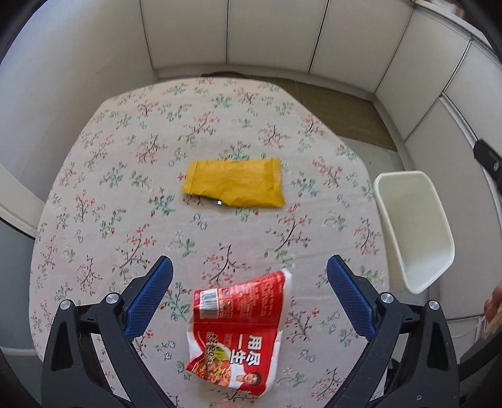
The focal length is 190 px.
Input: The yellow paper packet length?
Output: Estimated 133 mm.
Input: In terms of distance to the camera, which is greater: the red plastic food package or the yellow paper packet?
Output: The yellow paper packet is deeper.
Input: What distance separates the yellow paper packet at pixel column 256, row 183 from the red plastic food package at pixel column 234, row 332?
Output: About 180 mm apart.
